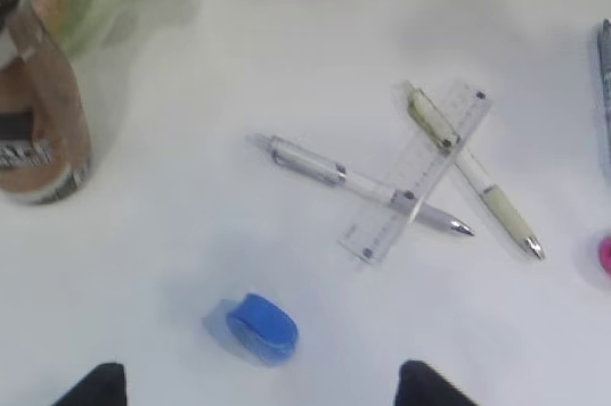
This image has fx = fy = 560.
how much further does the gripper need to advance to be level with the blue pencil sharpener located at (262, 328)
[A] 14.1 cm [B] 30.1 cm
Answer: [A] 14.1 cm
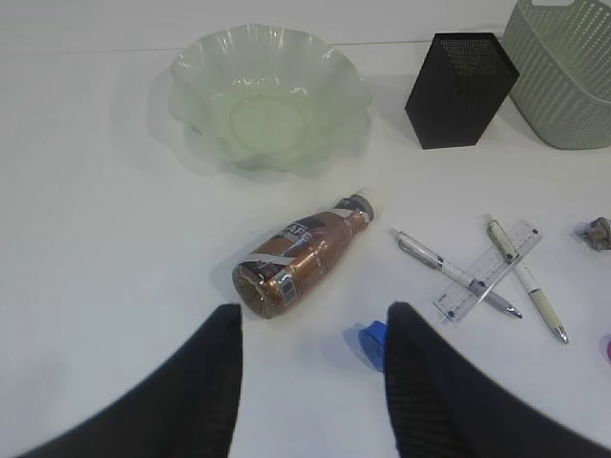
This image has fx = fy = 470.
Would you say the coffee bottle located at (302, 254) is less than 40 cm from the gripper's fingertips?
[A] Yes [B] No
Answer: [A] Yes
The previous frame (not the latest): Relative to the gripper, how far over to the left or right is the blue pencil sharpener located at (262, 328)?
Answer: 0.2 cm right
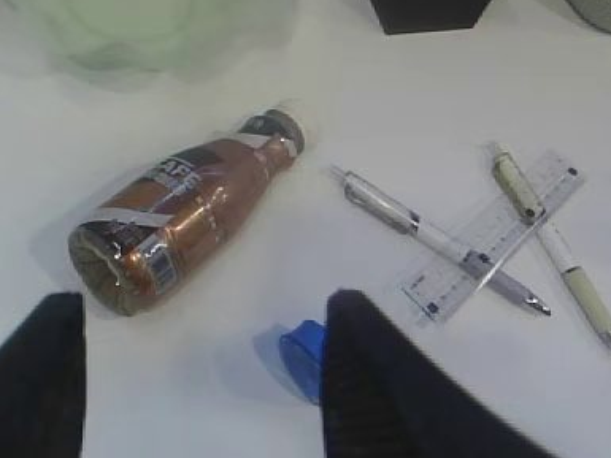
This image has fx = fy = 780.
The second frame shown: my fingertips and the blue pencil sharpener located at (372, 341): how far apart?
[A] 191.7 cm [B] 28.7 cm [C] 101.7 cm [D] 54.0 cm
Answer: [B] 28.7 cm
